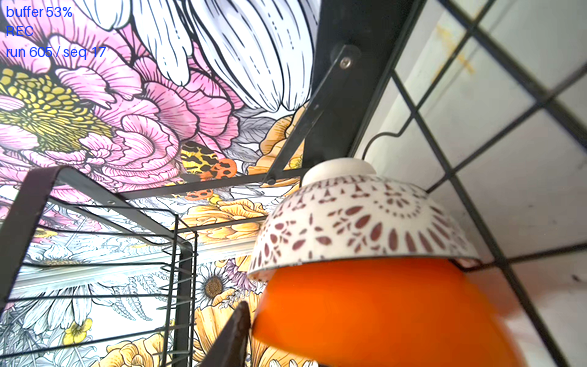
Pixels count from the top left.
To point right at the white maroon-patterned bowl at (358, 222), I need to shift 1 inch right and 2 inches up.
